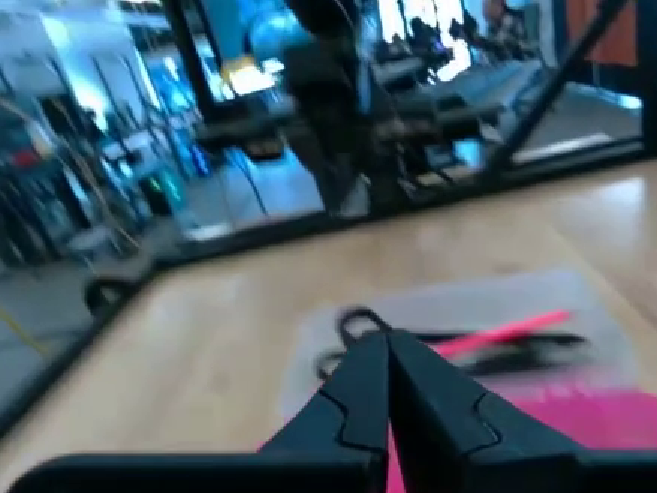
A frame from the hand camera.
Would you say the point at [123, 96] sits under 290 centimeters away from the camera? Return a boolean.
false

What's the depth to the point at [457, 129]? Answer in centimetres. Just the number.
93.6

How far into the scene is the point at [240, 430], counting from the camera? Answer in centimetres. Just the number.
36.0

What's the depth of the point at [160, 149] in this frame? Answer in centimetres. Just the number.
482.2

Less than 330 centimeters from the camera: is that where the point at [93, 119] is? Return a boolean.
false

